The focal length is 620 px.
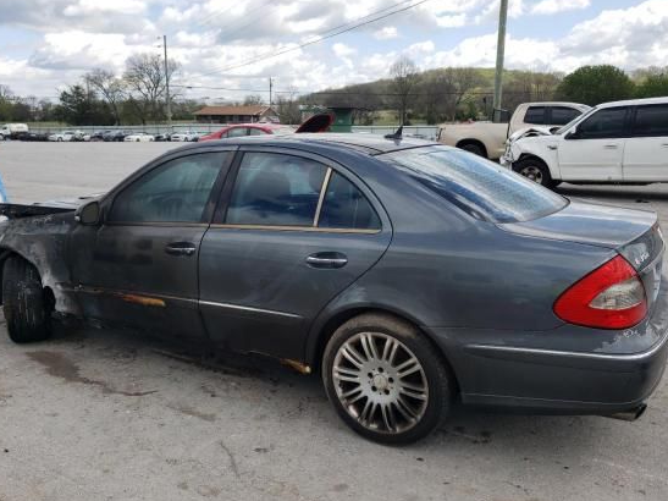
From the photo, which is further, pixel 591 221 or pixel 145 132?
pixel 145 132

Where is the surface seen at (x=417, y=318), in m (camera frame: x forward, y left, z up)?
(2.86, -0.38, -0.31)

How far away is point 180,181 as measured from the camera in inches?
150

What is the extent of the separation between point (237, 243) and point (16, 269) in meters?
2.09

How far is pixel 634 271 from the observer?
8.81 feet

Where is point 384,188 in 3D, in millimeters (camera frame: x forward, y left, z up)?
(3087, -248, 305)

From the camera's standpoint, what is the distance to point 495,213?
3.05 meters

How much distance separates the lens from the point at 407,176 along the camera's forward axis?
3.12 meters

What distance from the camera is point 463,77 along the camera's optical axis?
2637 inches

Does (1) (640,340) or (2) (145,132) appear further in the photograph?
(2) (145,132)

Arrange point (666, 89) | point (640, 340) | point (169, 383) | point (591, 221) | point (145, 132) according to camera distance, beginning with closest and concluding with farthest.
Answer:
point (640, 340)
point (591, 221)
point (169, 383)
point (666, 89)
point (145, 132)

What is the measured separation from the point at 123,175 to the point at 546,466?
51.5 feet

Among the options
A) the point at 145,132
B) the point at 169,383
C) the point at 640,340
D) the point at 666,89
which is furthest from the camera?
the point at 145,132

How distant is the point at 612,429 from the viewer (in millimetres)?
3269

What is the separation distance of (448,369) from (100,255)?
7.80ft

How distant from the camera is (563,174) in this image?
11862mm

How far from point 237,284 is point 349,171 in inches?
34.5

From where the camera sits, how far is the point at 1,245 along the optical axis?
4.50 metres

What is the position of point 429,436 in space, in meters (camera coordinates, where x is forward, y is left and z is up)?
(3.21, -0.49, -0.96)

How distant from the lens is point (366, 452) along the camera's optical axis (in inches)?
121

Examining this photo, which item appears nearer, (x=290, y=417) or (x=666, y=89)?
(x=290, y=417)

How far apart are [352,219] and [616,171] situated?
975 centimetres

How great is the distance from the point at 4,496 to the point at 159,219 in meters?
1.74
